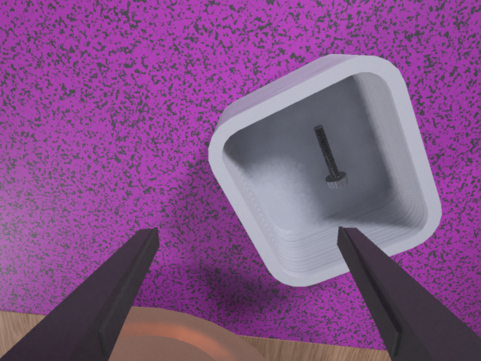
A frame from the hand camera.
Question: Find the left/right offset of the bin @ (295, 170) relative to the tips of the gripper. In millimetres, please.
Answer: Right: 34 millimeters.

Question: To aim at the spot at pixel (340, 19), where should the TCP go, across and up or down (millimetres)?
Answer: Right: 54 millimeters / up: 75 millimeters.

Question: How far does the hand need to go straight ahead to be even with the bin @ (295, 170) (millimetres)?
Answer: 120 millimeters.

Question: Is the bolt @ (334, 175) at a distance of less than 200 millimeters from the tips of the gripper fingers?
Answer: Yep.

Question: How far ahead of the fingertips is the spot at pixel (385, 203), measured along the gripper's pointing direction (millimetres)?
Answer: 107 millimeters.

